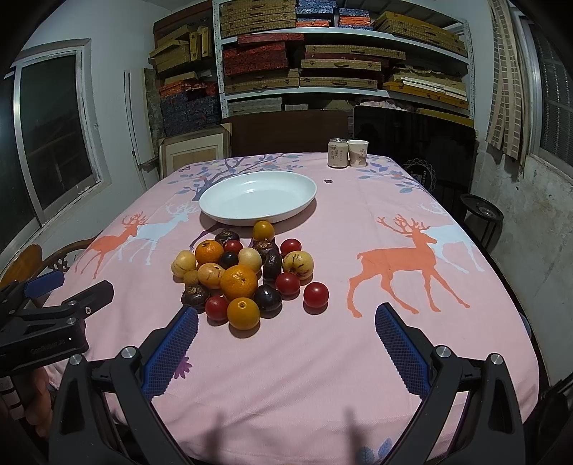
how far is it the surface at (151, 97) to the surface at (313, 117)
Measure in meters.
1.352 m.

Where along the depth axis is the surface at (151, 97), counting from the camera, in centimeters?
125.5 cm.

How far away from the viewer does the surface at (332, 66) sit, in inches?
42.5 in.

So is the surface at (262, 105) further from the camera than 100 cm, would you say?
Yes.

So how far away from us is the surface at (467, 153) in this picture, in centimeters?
115.0 cm.

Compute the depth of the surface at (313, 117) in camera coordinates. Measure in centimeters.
132.3 cm.

